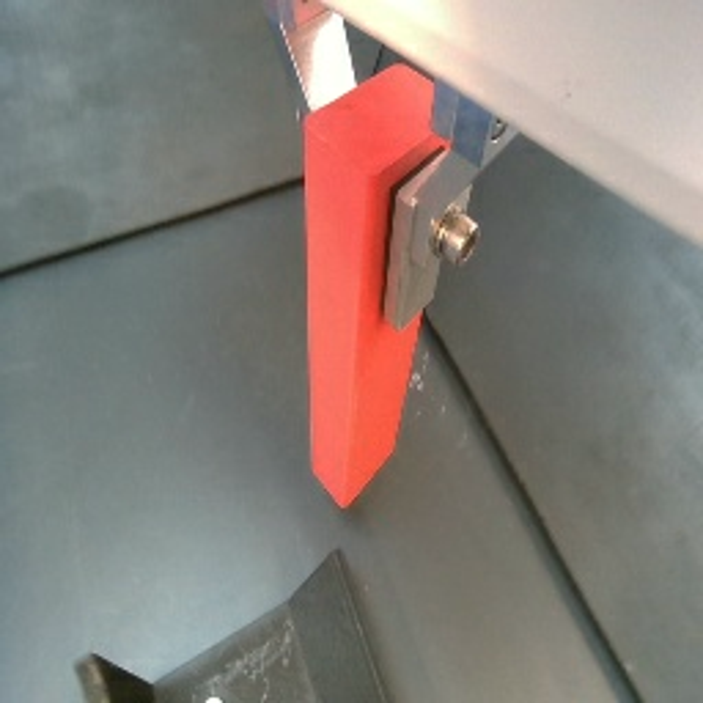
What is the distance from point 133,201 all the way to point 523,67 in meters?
0.34

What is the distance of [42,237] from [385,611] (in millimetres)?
318

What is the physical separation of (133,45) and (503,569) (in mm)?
379

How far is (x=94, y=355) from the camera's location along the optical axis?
29.8 centimetres

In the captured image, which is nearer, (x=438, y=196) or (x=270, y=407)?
(x=438, y=196)

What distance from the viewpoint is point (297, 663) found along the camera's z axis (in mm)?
215

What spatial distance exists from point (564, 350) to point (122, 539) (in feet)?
0.89

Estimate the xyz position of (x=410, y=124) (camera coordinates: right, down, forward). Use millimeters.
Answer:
(20, -51, 127)

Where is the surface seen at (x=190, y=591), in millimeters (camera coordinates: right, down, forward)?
(-83, 97, 233)

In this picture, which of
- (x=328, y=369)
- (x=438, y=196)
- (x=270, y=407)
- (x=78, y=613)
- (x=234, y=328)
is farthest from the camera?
(x=234, y=328)

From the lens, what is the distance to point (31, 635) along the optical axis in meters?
0.22

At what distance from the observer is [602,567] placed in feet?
0.76

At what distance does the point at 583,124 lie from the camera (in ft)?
0.22

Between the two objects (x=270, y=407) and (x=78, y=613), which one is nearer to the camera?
(x=78, y=613)

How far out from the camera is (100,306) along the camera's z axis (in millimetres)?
318

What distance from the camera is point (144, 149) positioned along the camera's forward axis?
0.34 meters

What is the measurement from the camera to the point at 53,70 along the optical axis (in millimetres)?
311

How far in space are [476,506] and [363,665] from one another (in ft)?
0.36

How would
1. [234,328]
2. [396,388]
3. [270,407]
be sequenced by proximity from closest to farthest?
1. [396,388]
2. [270,407]
3. [234,328]

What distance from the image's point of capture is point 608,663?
0.750 ft

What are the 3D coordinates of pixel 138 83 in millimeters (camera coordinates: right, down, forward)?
(-159, -158, 331)

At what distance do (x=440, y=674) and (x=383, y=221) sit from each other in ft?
0.61

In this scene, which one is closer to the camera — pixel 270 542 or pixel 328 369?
pixel 328 369
